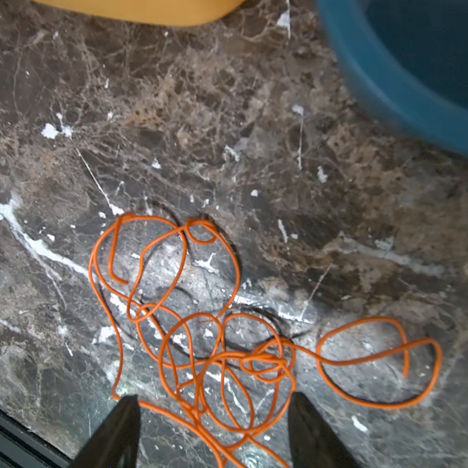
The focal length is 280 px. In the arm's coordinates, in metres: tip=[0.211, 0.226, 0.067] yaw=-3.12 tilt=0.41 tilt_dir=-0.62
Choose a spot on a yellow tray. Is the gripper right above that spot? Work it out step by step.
Yellow tray: pixel (170, 18)
Going straight down, the gripper lands at: (246, 327)
Gap right in the image ~ -0.027 m
Gap up in the image ~ 0.127 m
Image right, in the arm's axes = (cos(yaw), sin(yaw)) = (cos(-3.12), sin(-3.12)) = (-1.000, -0.022)
Image up, in the arm's axes = (-sin(yaw), cos(yaw)) = (0.022, -1.000)
Move = gap right * image right + gap up * image up = -0.027 * (-1.000, -0.022) + 0.127 * (0.022, -1.000) = (0.030, -0.126) m
Target = tip + move = (0.211, 0.226) + (0.030, -0.126) = (0.241, 0.100) m
Length of the move = sqrt(0.030**2 + (-0.126)**2) = 0.130 m
Lined up (within 0.02 m)? 0.130 >= 0.02, so no
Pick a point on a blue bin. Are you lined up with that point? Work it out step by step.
Blue bin: pixel (444, 63)
Going straight down, the gripper lands at: (246, 327)
Gap right in the image ~ 0.067 m
Gap up in the image ~ 0.107 m
Image right, in the arm's axes = (cos(yaw), sin(yaw)) = (cos(-3.12), sin(-3.12)) = (-1.000, -0.022)
Image up, in the arm's axes = (-sin(yaw), cos(yaw)) = (0.022, -1.000)
Move = gap right * image right + gap up * image up = 0.067 * (-1.000, -0.022) + 0.107 * (0.022, -1.000) = (-0.065, -0.108) m
Target = tip + move = (0.211, 0.226) + (-0.065, -0.108) = (0.146, 0.118) m
Length of the move = sqrt((-0.065)**2 + (-0.108)**2) = 0.126 m
Lined up (within 0.02 m)? 0.126 >= 0.02, so no
